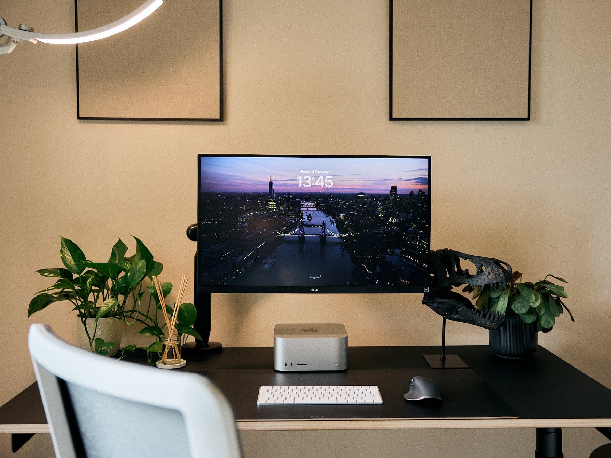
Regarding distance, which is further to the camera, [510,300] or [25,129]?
[25,129]

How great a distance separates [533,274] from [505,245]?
16cm

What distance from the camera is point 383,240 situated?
153 cm

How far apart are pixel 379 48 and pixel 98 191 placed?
3.98 ft

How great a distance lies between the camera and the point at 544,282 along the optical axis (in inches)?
64.3

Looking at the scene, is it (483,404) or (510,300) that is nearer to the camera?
(483,404)

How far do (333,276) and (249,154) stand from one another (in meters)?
0.49

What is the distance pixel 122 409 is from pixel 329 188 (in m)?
1.07

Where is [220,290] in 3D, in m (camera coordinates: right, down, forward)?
(-0.27, 0.19, 1.53)

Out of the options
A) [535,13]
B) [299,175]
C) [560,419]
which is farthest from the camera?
[535,13]

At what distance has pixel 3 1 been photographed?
184cm

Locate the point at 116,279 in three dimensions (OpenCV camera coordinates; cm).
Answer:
(-60, 16, 155)

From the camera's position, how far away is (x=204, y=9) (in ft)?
6.03

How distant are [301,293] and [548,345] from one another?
103cm

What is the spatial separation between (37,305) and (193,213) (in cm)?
61

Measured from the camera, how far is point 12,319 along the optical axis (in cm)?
190

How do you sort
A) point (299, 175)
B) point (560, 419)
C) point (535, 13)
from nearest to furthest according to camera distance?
point (560, 419), point (299, 175), point (535, 13)

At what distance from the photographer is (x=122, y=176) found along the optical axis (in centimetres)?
188

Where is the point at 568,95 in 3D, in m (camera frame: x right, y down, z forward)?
(1.03, -0.52, 1.88)

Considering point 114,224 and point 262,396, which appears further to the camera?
point 114,224

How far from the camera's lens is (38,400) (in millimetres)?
1324

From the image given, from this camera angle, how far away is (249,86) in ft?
6.14

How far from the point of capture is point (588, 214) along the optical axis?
6.23ft
